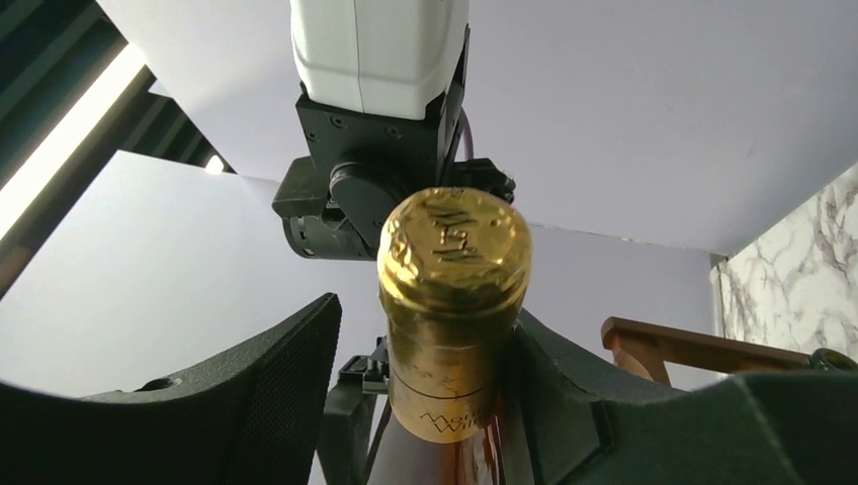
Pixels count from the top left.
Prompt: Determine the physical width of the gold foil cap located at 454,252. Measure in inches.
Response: 1.1 in

